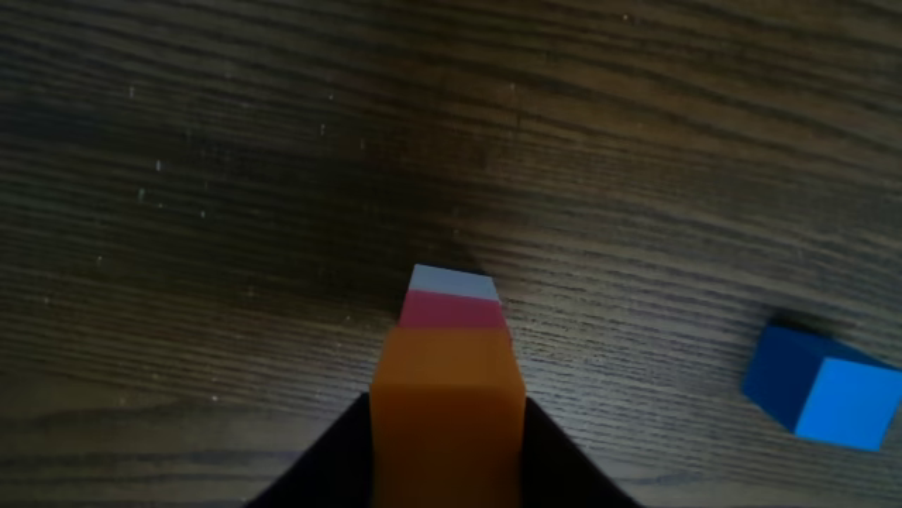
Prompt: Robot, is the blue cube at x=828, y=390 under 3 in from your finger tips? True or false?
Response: False.

